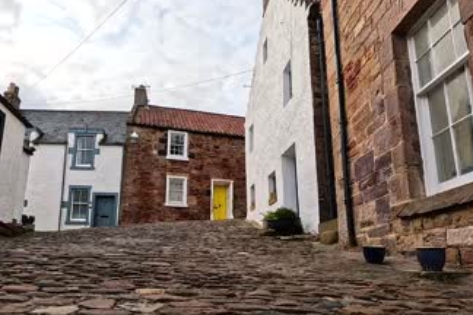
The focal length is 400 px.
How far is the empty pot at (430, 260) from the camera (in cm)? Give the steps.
Endpoints: (417, 259), (445, 259)
Actual size ≈ 25.1 cm
Size in the image = 445 - 417 = 28 px
Depth = focal length × actual size / size in the image = 400 × 25.1 / 28 = 358.6 cm
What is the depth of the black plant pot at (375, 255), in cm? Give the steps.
Endpoints: (362, 254), (385, 254)
Actual size ≈ 25.3 cm
Size in the image = 385 - 362 = 23 px
Depth = focal length × actual size / size in the image = 400 × 25.3 / 23 = 440.0 cm
